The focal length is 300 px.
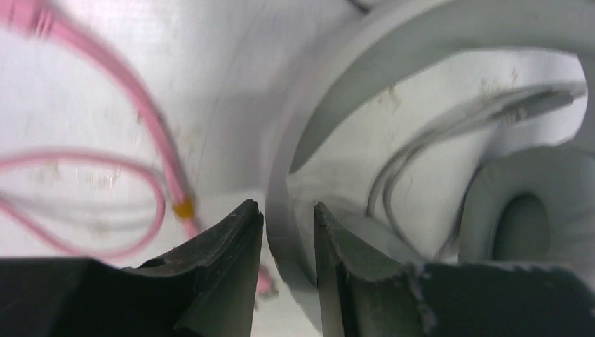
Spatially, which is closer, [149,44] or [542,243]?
[149,44]

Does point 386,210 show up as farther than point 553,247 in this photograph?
Yes

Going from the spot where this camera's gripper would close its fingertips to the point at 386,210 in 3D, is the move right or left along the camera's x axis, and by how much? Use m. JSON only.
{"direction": "right", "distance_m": 0.065}

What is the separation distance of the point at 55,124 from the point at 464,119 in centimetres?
21.6

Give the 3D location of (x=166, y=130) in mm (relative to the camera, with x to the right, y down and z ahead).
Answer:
(-63, -20, 146)

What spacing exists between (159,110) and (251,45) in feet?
0.17

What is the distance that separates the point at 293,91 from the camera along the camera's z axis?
0.15m

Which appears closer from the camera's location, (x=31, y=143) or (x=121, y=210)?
(x=31, y=143)

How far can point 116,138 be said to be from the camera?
143 millimetres

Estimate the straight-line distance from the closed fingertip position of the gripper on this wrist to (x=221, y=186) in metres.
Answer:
0.04

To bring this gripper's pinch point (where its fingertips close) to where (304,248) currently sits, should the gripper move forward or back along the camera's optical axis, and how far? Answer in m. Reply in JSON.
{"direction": "forward", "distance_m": 0.046}

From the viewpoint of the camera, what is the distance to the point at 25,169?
5.51 inches

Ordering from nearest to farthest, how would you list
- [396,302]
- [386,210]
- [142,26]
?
1. [396,302]
2. [142,26]
3. [386,210]

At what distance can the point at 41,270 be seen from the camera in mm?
34

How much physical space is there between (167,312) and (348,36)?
0.14 m

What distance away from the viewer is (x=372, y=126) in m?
0.17

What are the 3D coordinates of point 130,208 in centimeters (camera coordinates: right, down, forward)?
(-8.8, 1.9, 16.0)

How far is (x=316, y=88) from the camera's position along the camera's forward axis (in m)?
0.15

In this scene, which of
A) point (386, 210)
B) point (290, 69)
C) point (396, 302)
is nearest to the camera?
point (396, 302)

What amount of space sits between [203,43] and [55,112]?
0.07 m

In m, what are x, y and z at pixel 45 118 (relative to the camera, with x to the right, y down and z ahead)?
(-0.111, -0.024, 0.133)

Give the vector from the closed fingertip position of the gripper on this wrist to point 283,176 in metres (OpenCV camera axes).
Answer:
(-0.001, -0.015, 0.015)

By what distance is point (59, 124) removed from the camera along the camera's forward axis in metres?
0.14

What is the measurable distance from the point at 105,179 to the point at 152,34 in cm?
7.4

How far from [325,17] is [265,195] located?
9.4 cm

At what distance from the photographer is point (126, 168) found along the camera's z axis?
150mm

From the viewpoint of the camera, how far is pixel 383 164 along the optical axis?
183mm
